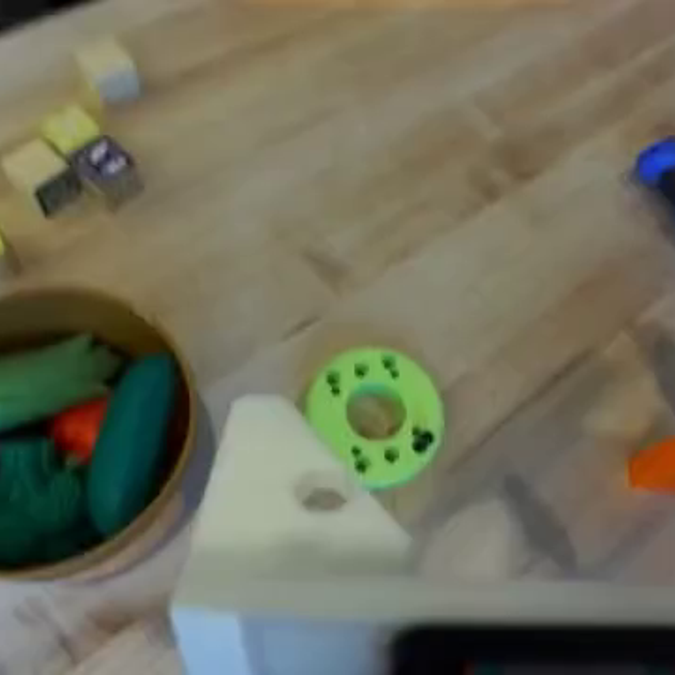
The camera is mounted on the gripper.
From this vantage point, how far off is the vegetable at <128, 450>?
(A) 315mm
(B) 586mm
(A)

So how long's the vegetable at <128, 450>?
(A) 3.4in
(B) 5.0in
(A)

